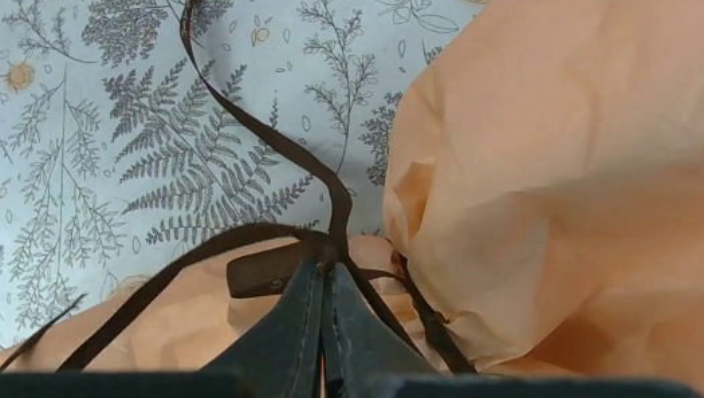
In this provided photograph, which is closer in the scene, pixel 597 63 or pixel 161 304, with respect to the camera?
pixel 597 63

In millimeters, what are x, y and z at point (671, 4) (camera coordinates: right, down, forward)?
(82, -50, 153)

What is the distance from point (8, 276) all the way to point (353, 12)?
237 millimetres

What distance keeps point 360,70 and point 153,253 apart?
0.140 metres

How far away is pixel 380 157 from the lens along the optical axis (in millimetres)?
274

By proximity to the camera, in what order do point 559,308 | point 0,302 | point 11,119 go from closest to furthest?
1. point 559,308
2. point 0,302
3. point 11,119

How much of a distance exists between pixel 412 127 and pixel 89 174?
0.197 metres

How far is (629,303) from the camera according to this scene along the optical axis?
207mm

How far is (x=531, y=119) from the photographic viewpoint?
6.56 inches

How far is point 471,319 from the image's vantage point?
193 millimetres

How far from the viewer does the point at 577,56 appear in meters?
0.170

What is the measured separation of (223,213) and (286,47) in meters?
0.092

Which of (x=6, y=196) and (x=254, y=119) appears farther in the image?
(x=6, y=196)

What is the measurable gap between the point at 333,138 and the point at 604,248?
137 mm

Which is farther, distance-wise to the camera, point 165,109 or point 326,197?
point 165,109

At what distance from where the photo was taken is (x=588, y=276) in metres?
0.201

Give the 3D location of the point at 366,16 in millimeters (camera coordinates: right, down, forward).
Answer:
(7, -92, 294)

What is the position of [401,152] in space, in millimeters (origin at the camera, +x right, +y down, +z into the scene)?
(18, -17, 212)

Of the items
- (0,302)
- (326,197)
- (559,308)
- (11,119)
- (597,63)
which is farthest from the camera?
(11,119)

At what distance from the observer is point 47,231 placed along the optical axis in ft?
1.027

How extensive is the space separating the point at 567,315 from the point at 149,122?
0.756 ft

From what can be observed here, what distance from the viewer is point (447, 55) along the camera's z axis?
198mm

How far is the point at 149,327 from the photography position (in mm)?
200
